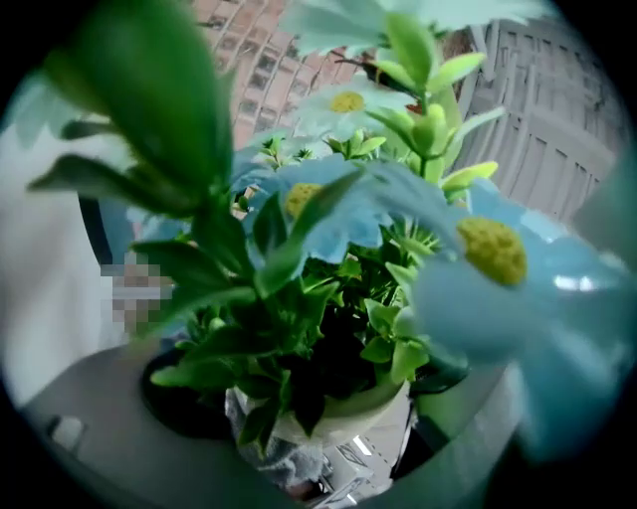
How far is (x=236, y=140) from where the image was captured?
1.098 ft
